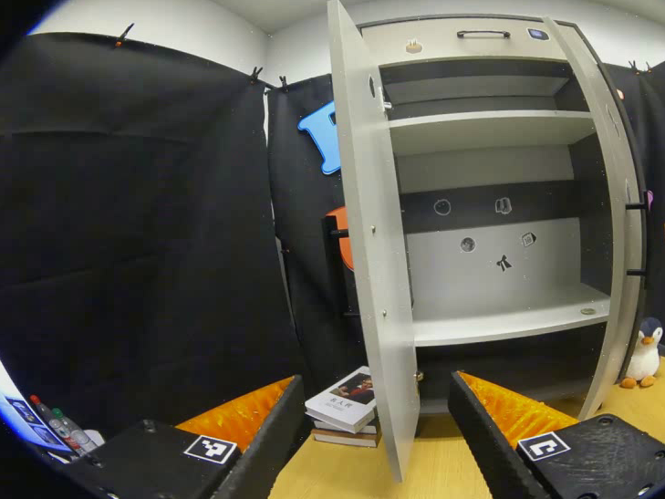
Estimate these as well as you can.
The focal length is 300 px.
What is the depth value of the point at [165, 93], in m? A rough figure will do. About 0.64 m.
what depth is the point at [233, 213] at
Use m. A rough figure will do. About 0.91 m.
Measure how far the point at [162, 317] and the point at [368, 354] are from each other. Use m. A rough figure will do. About 0.66 m.
The point at [327, 206] and the point at [213, 97]: distance, in m? A rough figure will do. About 0.61 m.
how far away is the point at [165, 93] from the point at [296, 134]
Use m. A rough figure will do. About 0.55 m.
